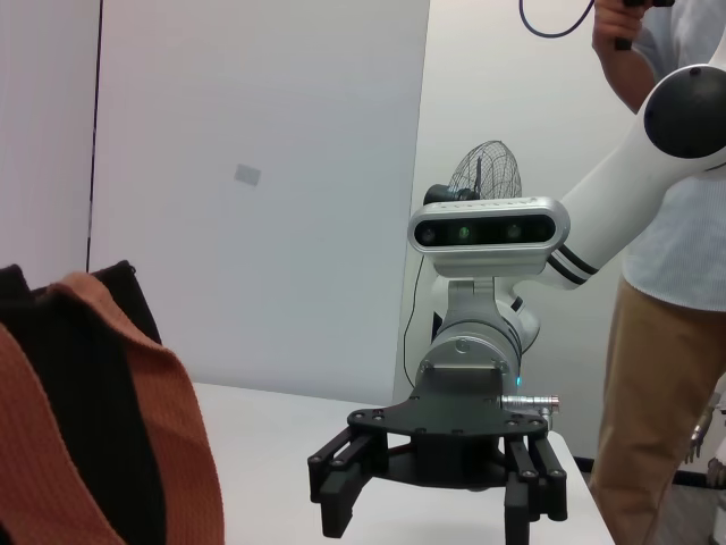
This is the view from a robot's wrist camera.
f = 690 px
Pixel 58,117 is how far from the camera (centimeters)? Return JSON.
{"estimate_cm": 79.0}
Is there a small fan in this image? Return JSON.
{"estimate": true}
